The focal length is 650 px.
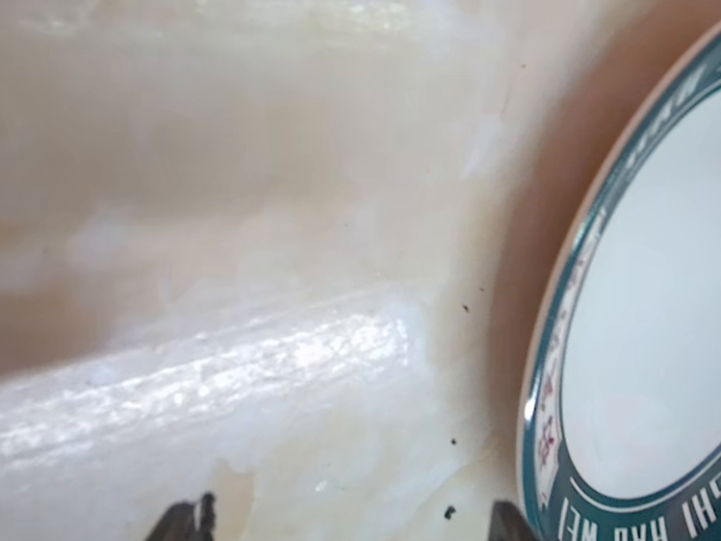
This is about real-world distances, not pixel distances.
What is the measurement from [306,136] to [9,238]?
0.053 m

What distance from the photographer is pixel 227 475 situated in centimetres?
14.1

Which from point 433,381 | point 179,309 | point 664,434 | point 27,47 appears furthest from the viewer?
point 664,434

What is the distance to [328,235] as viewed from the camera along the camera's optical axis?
0.433 ft

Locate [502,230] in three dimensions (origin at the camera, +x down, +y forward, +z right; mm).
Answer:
(-10, 159, 34)

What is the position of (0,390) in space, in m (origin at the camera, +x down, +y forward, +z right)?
(0.018, 0.109, -0.059)

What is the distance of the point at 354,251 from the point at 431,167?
2.4cm

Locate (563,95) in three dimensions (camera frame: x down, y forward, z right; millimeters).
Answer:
(-40, 153, 49)

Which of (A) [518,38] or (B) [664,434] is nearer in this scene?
(A) [518,38]

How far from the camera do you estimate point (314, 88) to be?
4.64 inches

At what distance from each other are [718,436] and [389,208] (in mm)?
182

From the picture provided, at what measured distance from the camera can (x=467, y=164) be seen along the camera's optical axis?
145 millimetres

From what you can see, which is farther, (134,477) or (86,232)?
(134,477)

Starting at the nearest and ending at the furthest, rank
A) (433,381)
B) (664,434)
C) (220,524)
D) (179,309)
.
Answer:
(179,309) < (220,524) < (433,381) < (664,434)

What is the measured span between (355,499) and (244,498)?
0.100 feet

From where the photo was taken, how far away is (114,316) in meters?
0.115

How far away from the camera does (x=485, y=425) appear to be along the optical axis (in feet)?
0.598

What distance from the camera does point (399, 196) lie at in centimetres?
13.8

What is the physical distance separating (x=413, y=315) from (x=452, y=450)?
44 mm

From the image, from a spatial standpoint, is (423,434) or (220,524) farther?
(423,434)

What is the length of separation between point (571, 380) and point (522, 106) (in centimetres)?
8.4

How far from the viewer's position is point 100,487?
0.126 m

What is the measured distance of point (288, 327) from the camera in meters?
0.135
